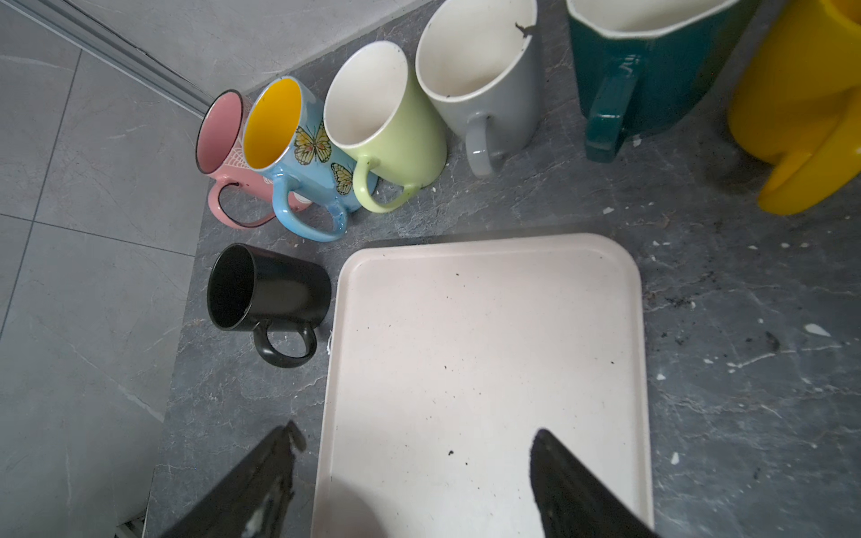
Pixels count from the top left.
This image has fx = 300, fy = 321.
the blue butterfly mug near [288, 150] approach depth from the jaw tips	20.7 cm
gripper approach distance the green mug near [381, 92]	23.9 cm
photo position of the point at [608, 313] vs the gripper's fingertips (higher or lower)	higher
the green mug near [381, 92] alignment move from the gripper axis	left: 2.2 cm, up: 9.8 cm
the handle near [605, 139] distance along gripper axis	10.8 cm
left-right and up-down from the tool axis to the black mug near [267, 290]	left: 13.1 cm, down: 5.6 cm
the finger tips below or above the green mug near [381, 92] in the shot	below
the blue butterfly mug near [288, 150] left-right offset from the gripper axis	left: 9.9 cm
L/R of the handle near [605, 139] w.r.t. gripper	right
